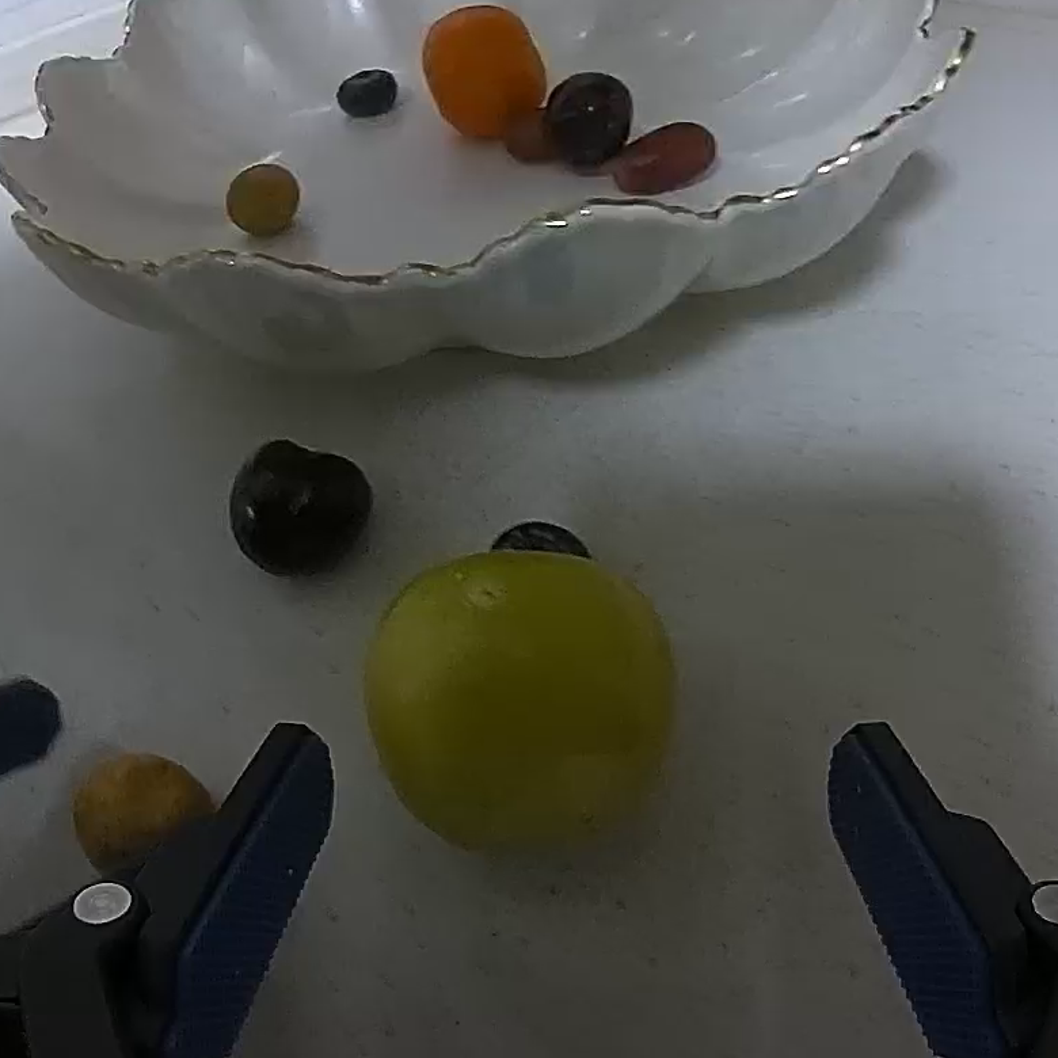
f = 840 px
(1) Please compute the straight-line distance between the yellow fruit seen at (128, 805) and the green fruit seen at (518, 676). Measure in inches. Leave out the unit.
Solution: 3.0
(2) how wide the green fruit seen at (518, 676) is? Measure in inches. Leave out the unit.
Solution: 1.7
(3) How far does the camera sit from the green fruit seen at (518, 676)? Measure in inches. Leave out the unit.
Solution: 4.3
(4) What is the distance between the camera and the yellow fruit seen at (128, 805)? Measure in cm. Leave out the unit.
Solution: 12.0
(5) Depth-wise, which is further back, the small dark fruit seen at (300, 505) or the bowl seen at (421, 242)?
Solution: bowl
